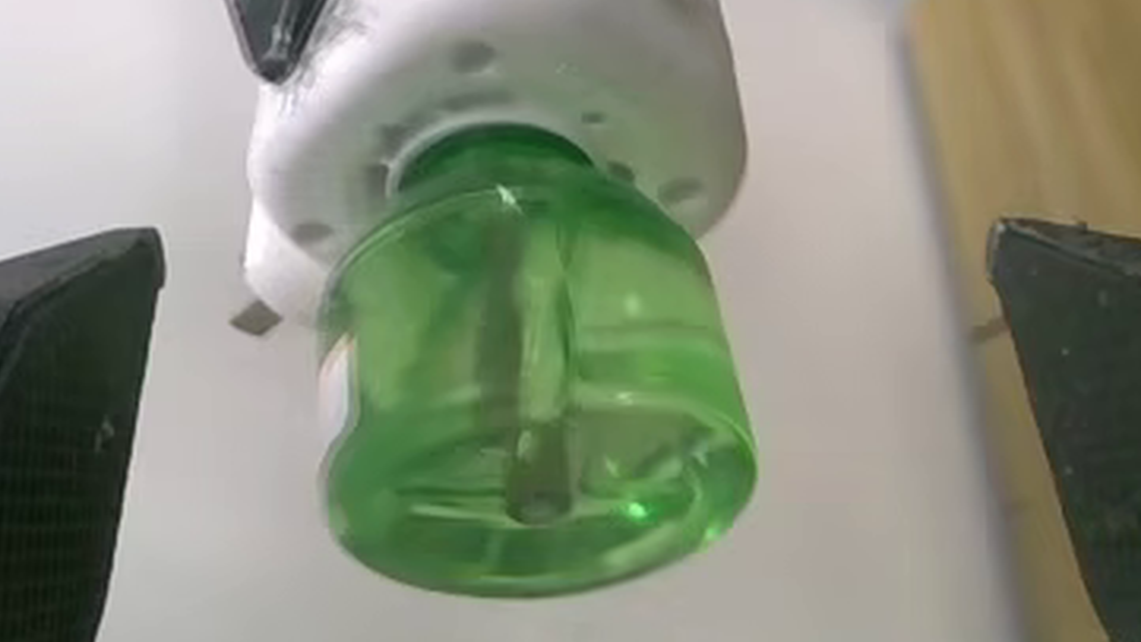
Input: What depth would a depth sensor at the camera report for the green liquid bottle at [545, 400], in meters? Return JSON.
Output: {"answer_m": 0.106}
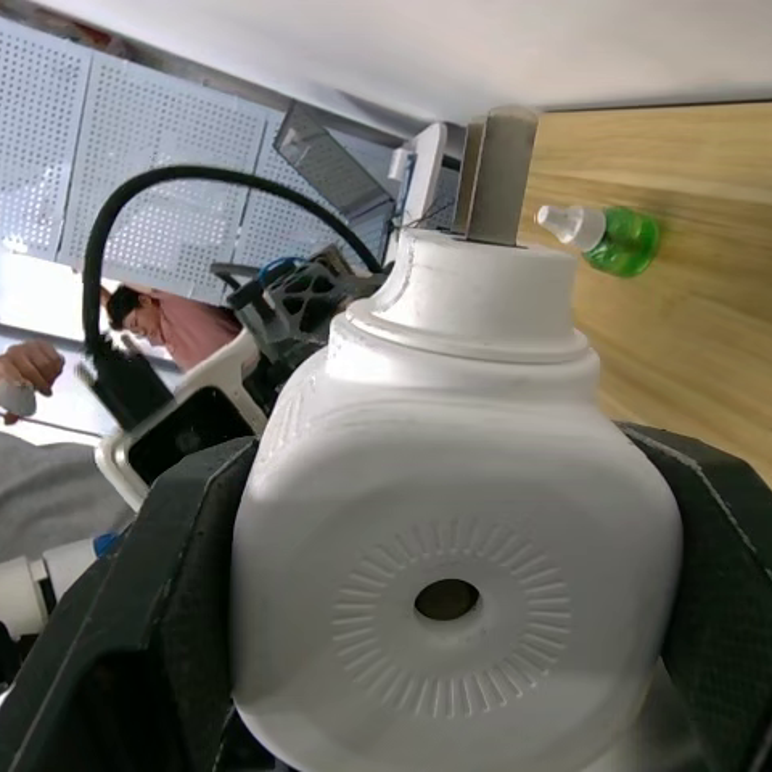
Input: What depth would a depth sensor at the camera report for the spare bottle at [603, 234], in meters? Return JSON.
Output: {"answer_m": 0.424}
